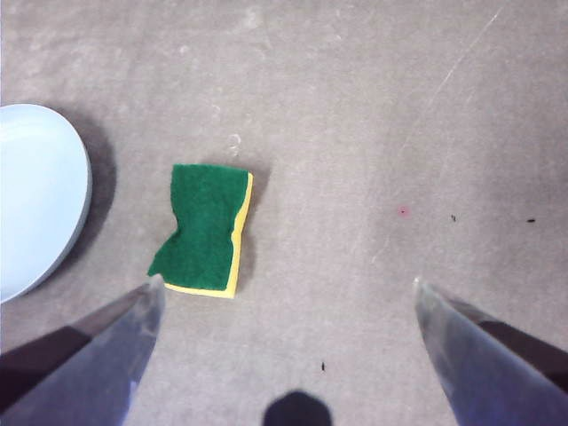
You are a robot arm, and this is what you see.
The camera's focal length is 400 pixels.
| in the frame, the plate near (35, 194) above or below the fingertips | Above |
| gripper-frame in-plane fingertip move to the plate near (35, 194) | Left 25 centimetres, down 5 centimetres |
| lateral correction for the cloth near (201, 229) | Left |
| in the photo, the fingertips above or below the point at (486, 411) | Above |
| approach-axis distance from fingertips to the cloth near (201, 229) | 17 centimetres |
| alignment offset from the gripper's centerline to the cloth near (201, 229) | Left 7 centimetres, down 5 centimetres |
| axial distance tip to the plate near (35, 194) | 25 centimetres |
